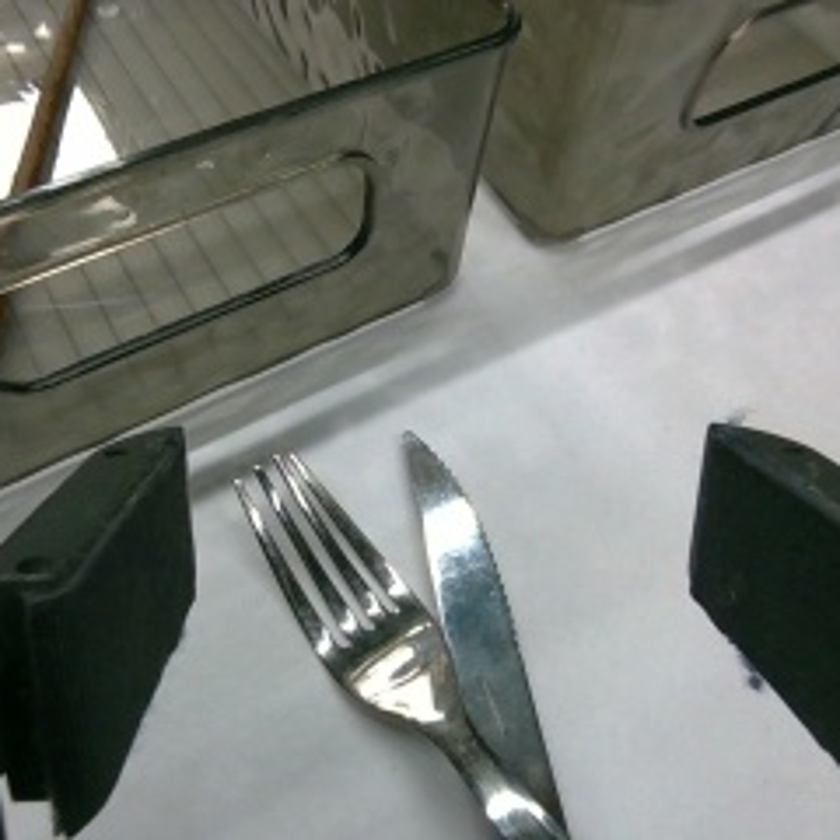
**Question:** i wonder if the serrated knife is wider than 29 millimeters
Options: No | Yes
**Answer:** No

**Question:** how long the serrated knife in real life
Options: 35 millimeters | 75 millimeters
**Answer:** 75 millimeters

